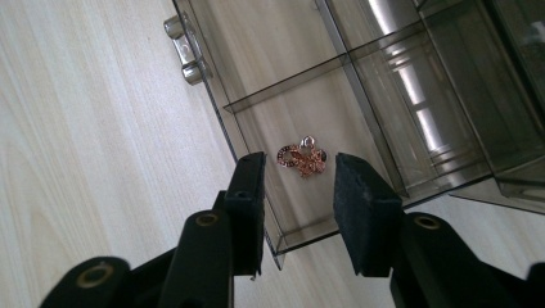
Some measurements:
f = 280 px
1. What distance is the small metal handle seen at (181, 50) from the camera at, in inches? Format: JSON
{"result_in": 6.2}
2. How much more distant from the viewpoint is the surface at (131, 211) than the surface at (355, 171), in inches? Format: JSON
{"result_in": 3.0}
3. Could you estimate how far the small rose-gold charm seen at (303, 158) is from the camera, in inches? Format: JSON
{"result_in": 5.8}
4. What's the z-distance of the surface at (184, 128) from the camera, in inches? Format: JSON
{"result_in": 6.2}
